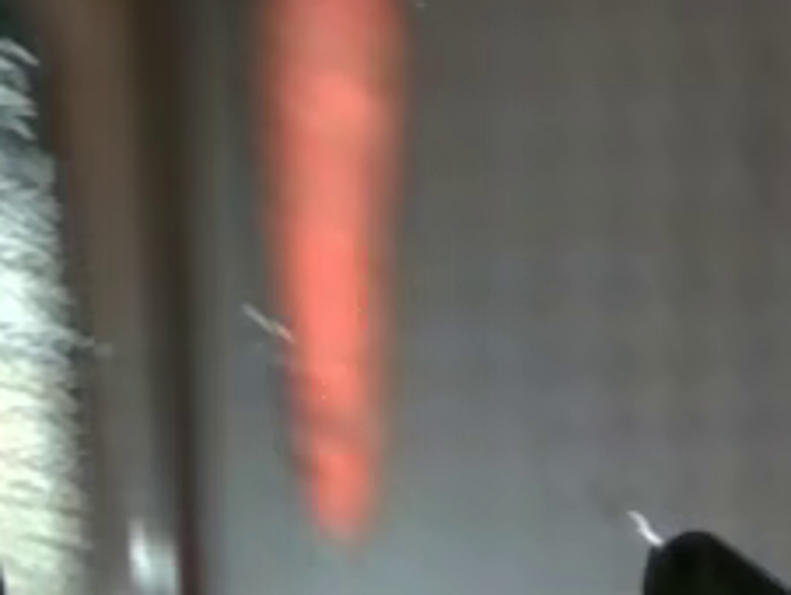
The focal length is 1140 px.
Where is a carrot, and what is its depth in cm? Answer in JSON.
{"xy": [330, 8], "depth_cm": 24.0}
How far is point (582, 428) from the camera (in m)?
0.278
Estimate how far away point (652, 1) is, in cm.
27.1
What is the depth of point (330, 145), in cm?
24.2
